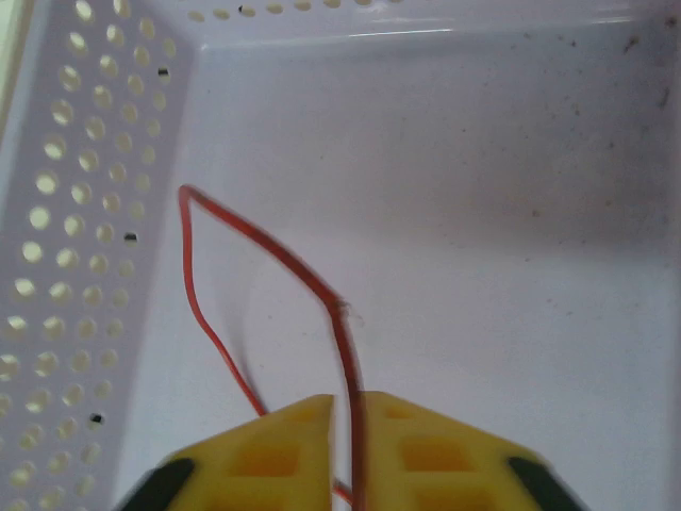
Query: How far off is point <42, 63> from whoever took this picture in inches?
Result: Approximately 6.5 in.
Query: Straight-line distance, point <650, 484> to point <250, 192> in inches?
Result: Approximately 8.0 in.
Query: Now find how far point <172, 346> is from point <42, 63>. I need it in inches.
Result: Approximately 5.3 in.
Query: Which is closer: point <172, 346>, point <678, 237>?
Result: Point <678, 237>.
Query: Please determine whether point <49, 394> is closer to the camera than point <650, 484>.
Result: Nope.
